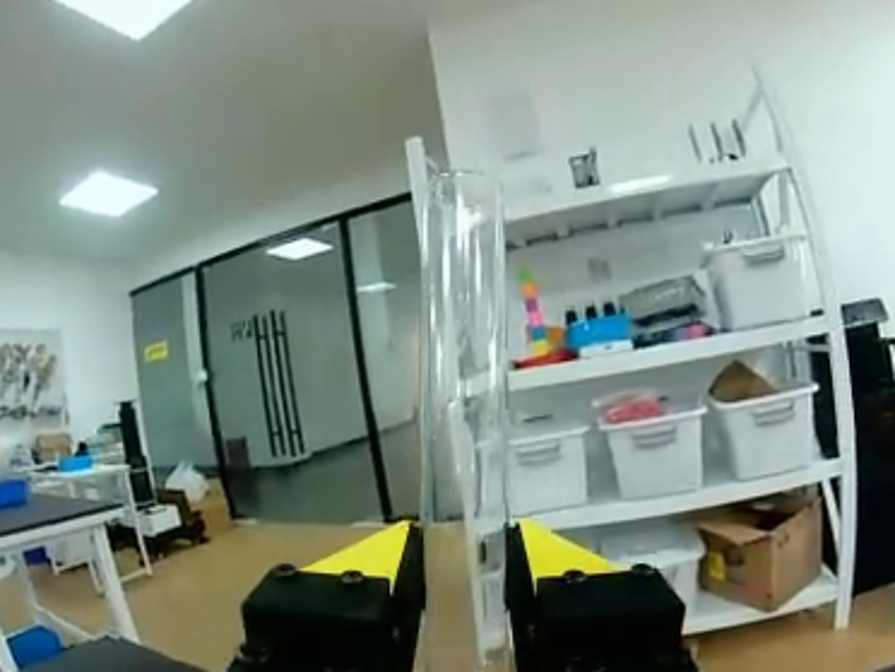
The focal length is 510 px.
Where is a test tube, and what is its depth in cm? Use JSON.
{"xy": [460, 244], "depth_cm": 10.1}
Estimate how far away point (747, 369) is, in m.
1.462
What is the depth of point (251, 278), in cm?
382.9
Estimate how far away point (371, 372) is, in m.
3.534
